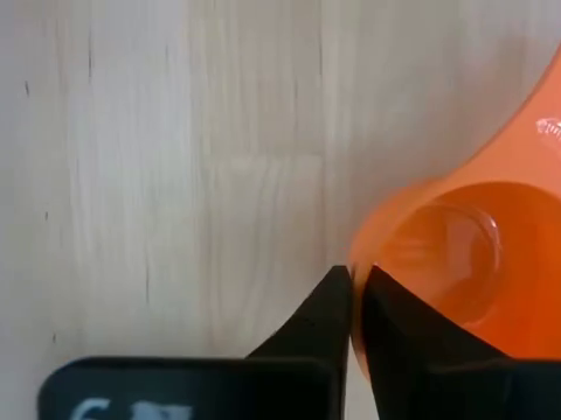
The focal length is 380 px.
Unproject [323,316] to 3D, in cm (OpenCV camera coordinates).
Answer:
(0.8, 2.1, 7.2)

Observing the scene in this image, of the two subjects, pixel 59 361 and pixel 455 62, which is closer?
pixel 455 62

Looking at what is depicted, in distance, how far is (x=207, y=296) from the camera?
0.147 meters

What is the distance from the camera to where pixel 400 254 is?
131 millimetres

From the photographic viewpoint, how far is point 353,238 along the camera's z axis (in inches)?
5.33

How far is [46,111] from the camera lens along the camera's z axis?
0.148 m

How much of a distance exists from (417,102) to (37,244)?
0.152 m

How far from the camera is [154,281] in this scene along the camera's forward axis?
0.149m

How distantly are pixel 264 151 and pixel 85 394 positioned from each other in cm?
11.0

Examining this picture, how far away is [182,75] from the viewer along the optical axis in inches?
5.56

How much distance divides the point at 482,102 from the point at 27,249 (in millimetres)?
178

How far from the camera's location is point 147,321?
0.150m

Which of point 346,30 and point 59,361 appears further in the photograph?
point 59,361

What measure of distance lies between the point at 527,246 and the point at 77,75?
0.558 feet

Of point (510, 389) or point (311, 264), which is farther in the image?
point (311, 264)

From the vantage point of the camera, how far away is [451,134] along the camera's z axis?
0.132 m

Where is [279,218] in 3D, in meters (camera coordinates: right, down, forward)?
(0.000, 0.003, 0.142)

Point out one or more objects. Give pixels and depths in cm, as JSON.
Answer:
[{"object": "orange measuring cup", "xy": [489, 268], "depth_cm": 12.7}]
